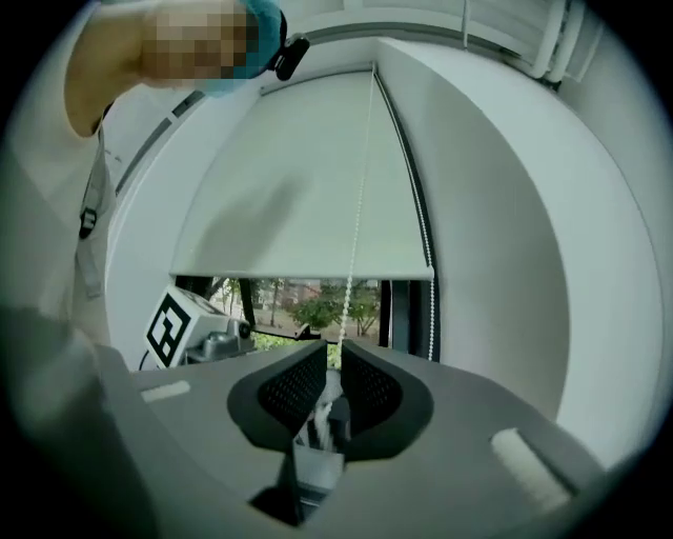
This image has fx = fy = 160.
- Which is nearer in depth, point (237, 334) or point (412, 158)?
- Going with point (237, 334).
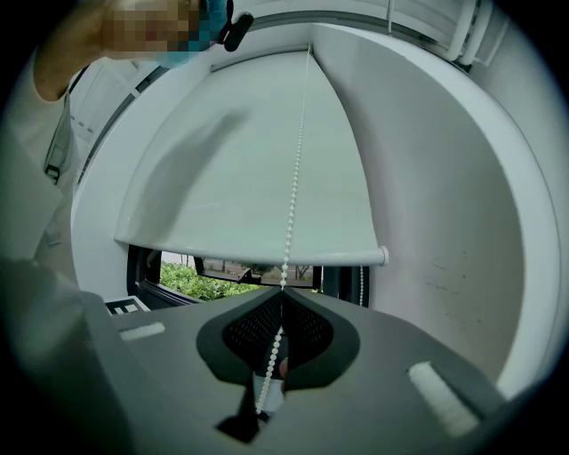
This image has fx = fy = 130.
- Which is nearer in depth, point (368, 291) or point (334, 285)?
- Going with point (368, 291).
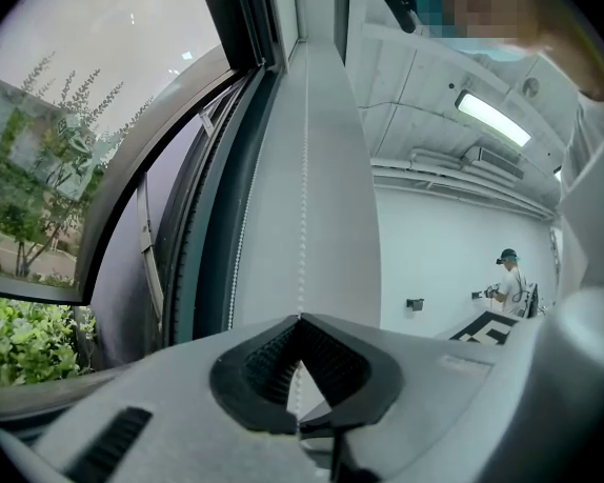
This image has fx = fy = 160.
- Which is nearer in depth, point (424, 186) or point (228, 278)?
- Going with point (228, 278).
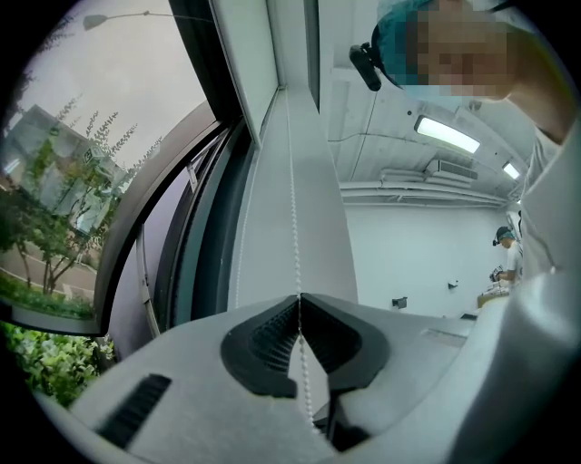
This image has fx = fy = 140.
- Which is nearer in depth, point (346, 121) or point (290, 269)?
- Going with point (290, 269).
